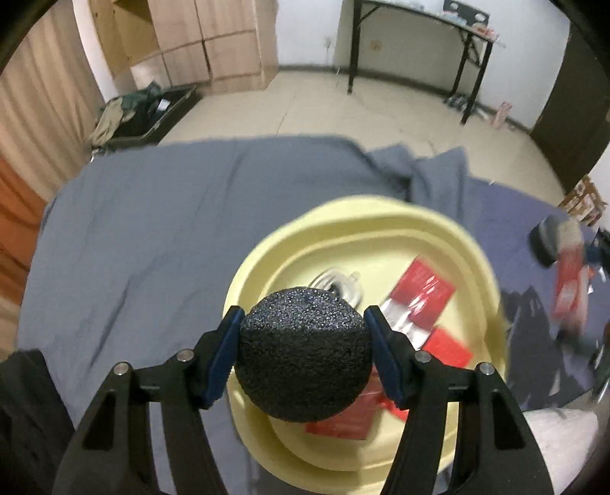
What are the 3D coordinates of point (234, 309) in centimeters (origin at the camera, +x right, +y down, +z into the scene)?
(-3.1, 2.9, 10.4)

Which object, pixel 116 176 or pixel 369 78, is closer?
pixel 116 176

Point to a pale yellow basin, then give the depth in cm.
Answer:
(473, 251), 18.6 cm

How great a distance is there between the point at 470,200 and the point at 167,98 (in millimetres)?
1730

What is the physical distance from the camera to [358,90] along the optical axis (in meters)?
1.289

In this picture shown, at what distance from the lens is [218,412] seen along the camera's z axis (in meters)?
0.155

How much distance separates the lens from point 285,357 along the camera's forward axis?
0.304 ft

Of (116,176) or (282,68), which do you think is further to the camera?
(282,68)

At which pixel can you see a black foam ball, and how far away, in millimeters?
(303, 354), 92 millimeters

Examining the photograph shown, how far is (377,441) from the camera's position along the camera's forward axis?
0.454 ft

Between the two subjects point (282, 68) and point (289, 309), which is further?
point (282, 68)

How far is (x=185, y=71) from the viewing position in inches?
44.52

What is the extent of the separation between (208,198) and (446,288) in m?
0.280

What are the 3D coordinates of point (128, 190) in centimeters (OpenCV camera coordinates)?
(-25.8, -8.7, 27.0)

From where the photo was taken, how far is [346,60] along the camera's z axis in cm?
133.0

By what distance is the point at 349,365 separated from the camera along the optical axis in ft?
0.297

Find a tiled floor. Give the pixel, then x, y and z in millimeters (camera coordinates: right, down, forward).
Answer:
[343, 110], at (246, -787, 1146)

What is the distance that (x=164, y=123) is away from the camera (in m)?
1.043

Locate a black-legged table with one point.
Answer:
[424, 11]

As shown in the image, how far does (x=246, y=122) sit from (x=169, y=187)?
1.034 metres

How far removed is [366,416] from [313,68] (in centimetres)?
202.9

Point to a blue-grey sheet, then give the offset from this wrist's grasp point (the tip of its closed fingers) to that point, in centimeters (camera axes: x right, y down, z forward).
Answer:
(153, 229), offset (-18.0, -5.8, 11.1)
